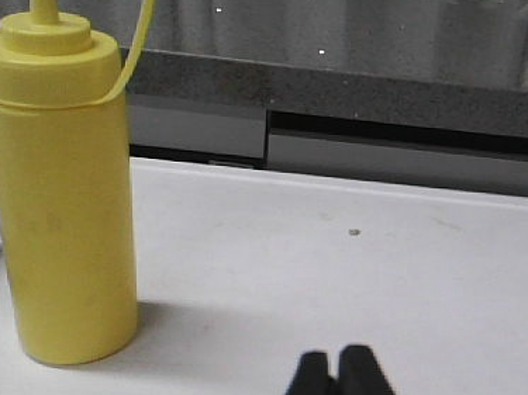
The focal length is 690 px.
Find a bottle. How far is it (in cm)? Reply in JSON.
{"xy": [58, 201], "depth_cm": 31.8}
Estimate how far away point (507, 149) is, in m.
0.594
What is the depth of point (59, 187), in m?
0.315
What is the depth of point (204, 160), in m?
0.608
